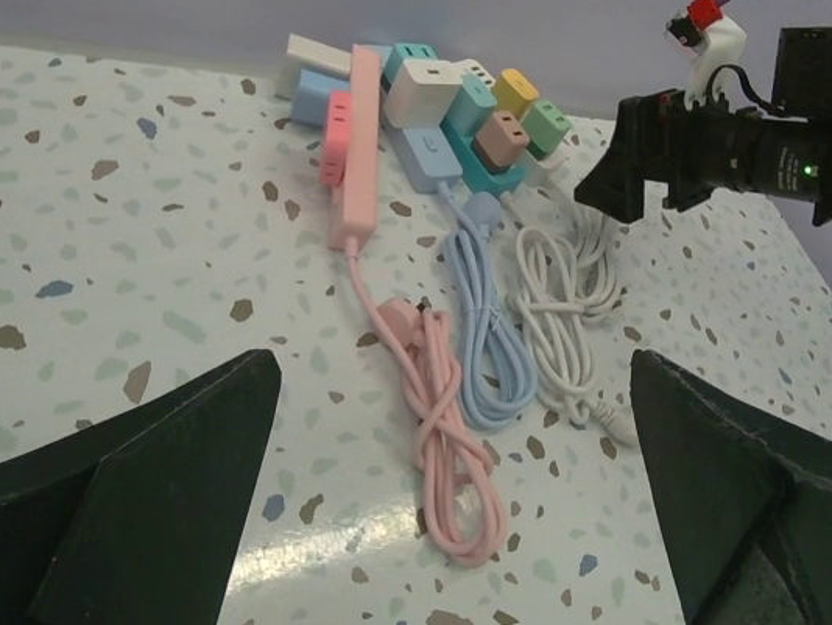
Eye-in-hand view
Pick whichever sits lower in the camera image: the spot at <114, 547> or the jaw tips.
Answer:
the spot at <114, 547>
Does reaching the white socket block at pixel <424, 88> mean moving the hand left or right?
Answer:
left
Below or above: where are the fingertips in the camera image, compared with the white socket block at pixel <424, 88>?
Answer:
below
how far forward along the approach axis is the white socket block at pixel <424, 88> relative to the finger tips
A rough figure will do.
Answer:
about 38 cm
